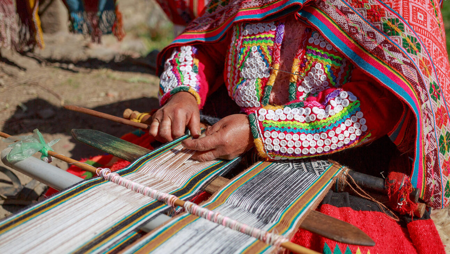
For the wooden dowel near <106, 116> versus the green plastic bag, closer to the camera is the green plastic bag.
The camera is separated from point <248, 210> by 53.5 cm.
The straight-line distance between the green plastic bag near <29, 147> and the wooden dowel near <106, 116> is 20.6 cm.
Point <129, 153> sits 66.7 cm from the camera.
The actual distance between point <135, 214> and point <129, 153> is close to 18.0 cm.
